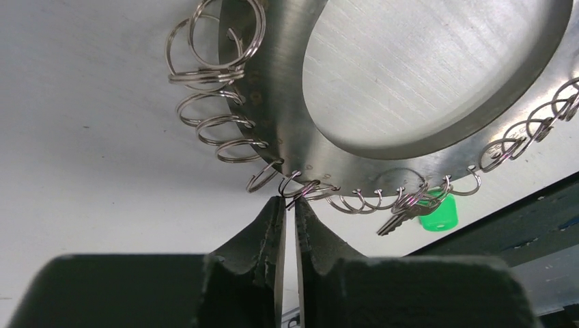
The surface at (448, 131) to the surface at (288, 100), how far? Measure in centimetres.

roughly 7.7 cm

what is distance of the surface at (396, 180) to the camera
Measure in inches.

roughly 5.9 in

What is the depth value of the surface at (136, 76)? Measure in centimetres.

roughly 9.9 cm

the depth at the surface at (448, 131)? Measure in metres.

roughly 0.133 m

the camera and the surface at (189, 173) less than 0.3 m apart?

yes

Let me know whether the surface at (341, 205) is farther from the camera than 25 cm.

no

